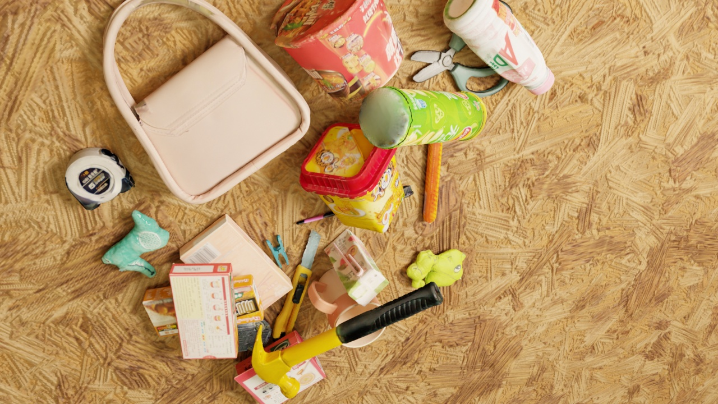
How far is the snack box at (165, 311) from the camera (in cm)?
73.3
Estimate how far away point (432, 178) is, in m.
0.79
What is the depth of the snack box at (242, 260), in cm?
74.8
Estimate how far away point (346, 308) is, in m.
0.75
